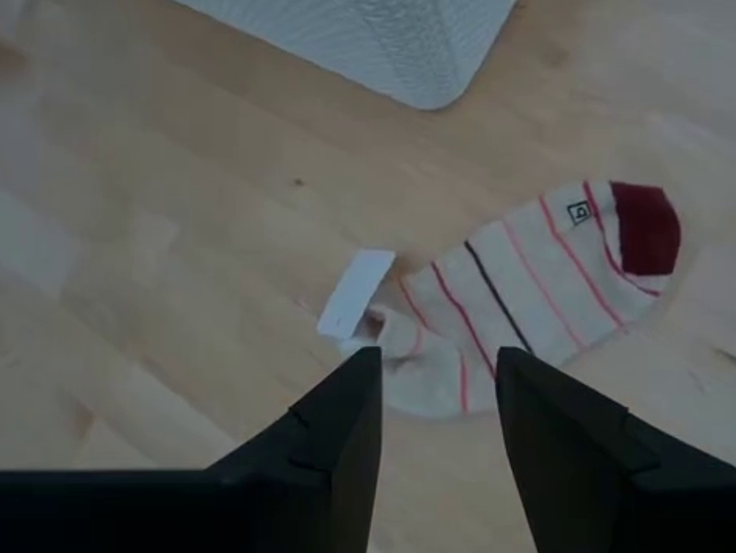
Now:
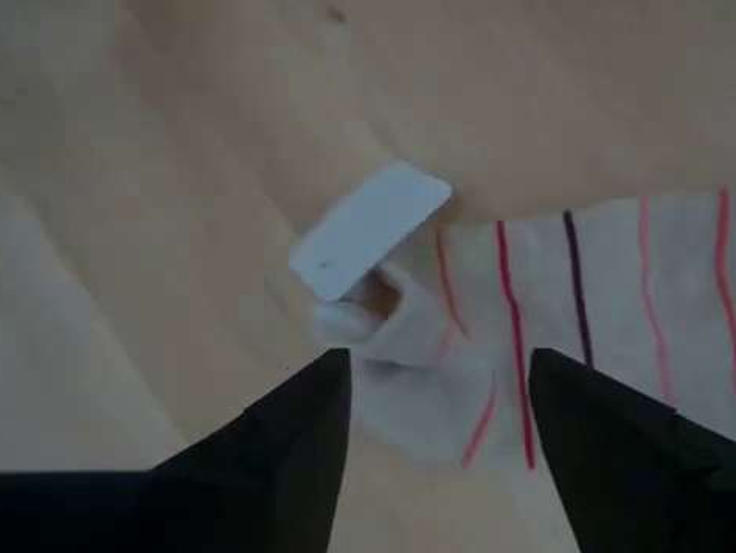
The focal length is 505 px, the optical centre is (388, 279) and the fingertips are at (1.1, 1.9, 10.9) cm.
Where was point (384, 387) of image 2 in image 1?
[396, 376]
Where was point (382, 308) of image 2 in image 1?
[379, 333]
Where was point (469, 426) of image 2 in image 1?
[456, 385]
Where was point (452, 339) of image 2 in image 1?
[426, 336]
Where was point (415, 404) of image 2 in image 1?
[419, 385]
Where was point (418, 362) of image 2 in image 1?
[405, 353]
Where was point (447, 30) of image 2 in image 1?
[363, 167]
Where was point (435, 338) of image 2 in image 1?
[414, 337]
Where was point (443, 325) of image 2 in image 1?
[416, 329]
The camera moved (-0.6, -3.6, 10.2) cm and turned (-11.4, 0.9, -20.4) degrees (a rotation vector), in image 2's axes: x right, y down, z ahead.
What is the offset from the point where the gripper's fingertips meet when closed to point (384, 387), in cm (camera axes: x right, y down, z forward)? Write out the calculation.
Same point in image 1: (396, 376)
Lens distortion: small
With the camera's turn undone = (396, 376) rotated by (11.4, -0.9, 20.4) degrees = (372, 272)
Parallax in y = 272 - 387 = -115 px
Pixels from centre = 272 - 279 = -7 px
Depth = (focal length * move down - pixels from centre * move ahead) / parallax = (505 * (-3.6) - (-7) * 10.2) / (-115) = (-1818 - (-71.4)) / (-115) = -1746.6 / (-115) = 15.2 cm
Right of the camera = (x - centre x) * depth / focal length = (384 - 388) * 15.2 / 505 = -0.1 cm
Down from the camera = (y - centre y) * depth / focal length = (387 - 279) * 15.2 / 505 = 3.3 cm
From the fingertips = (right, down, depth) - fingertips = (-0.1, 3.3, 15.2) - (1.1, 1.9, 10.9) = (-1.2, 1.4, 4.3) cm
Would closing now pinch that exact spot? no
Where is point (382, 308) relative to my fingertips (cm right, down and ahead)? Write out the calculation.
Same point in image 1: (379, 333)
Lens distortion: small
With the camera's turn undone = (379, 333) rotated by (11.4, -0.9, 20.4) degrees = (371, 226)
Parallax in y = 226 - 308 = -82 px
Pixels from centre = 226 - 279 = -53 px
Depth = (focal length * move down - pixels from centre * move ahead) / parallax = (505 * (-3.6) - (-53) * 10.2) / (-82) = (-1818 - (-540.6)) / (-82) = -1277.4 / (-82) = 15.6 cm
Right of the camera = (x - centre x) * depth / focal length = (382 - 388) * 15.6 / 505 = -0.2 cm
Down from the camera = (y - centre y) * depth / focal length = (308 - 279) * 15.6 / 505 = 0.9 cm
From the fingertips = (right, down, depth) - fingertips = (-0.2, 0.9, 15.6) - (1.1, 1.9, 10.9) = (-1.3, -1.0, 4.7) cm
Would closing now pinch that exact spot? no
